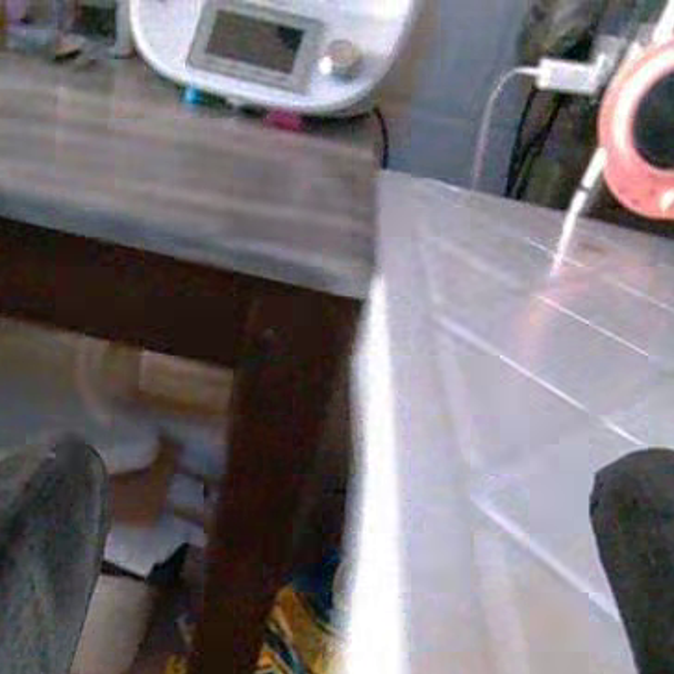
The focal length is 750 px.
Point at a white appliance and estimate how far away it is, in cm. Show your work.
Pixel: (306, 56)
Opposite edges: (145, 58), (395, 58)
Span in the image = 395 - 145 = 250 px
Physical span ~ 24.8 cm
Distance = focal length * physical span / span in the image = 750 * 24.8 / 250 = 74.4 cm
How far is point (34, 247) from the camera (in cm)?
44.1
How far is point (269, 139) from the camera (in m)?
0.684
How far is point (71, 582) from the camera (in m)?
0.088
